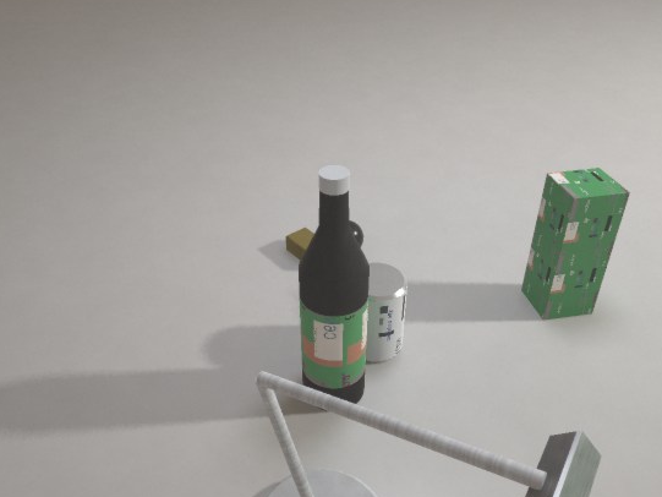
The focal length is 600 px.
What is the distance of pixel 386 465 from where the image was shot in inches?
26.09

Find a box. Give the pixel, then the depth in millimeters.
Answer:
(573, 241), 774 millimeters

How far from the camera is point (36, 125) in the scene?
1.393m

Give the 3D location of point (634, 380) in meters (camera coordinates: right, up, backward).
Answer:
(0.371, -0.160, -0.765)

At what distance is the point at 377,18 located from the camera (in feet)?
7.027

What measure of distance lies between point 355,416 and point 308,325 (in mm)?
206

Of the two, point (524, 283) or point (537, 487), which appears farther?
point (524, 283)

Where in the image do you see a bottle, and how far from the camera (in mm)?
(334, 296), 616 mm

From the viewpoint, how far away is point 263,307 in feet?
2.843

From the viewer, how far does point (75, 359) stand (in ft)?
2.565

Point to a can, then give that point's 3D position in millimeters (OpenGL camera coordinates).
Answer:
[386,312], at (66, -77, -731)

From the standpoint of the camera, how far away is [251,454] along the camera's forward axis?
670 mm

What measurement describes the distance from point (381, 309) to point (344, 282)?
0.429 feet

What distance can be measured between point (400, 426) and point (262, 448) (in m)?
0.288

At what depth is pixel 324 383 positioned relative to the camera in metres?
0.693

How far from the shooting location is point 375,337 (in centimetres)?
75.3

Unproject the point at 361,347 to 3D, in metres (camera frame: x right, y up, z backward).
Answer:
(0.034, -0.110, -0.680)

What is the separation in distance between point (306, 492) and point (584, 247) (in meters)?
0.469
